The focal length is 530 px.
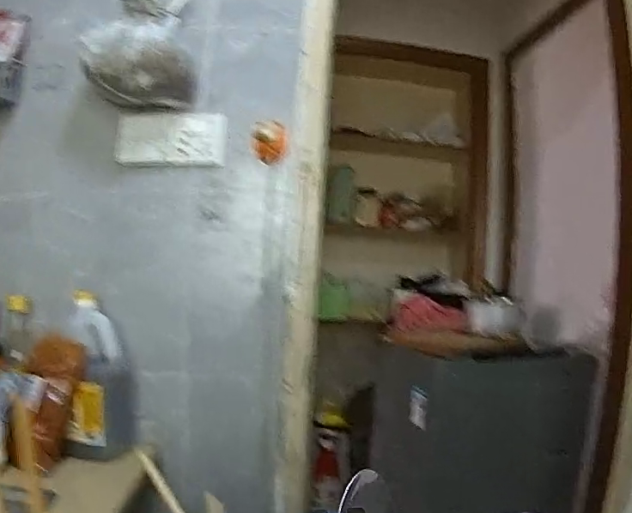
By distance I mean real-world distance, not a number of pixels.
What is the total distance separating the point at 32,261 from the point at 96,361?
23.3 cm

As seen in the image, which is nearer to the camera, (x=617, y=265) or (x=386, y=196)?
(x=617, y=265)

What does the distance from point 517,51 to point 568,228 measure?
0.862 metres

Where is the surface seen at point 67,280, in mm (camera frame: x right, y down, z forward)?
(-408, 21, 806)

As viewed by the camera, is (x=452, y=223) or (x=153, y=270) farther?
(x=452, y=223)

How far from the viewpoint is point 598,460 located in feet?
3.243

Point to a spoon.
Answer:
[373, 502]

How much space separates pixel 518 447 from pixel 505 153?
1269 mm

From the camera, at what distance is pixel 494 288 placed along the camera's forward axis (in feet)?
6.758

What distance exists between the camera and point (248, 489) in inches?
32.20

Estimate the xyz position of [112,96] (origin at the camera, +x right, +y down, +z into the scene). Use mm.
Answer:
(-324, -276, 793)

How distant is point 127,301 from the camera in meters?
0.814

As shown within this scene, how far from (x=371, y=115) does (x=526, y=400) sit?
144.7 centimetres

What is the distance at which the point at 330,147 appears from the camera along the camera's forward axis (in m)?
2.243

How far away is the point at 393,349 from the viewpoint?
151.6 centimetres

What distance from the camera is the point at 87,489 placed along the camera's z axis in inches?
23.47

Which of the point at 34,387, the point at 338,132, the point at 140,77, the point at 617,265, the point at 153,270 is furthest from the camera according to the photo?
the point at 338,132

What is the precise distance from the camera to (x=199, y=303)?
0.827 meters
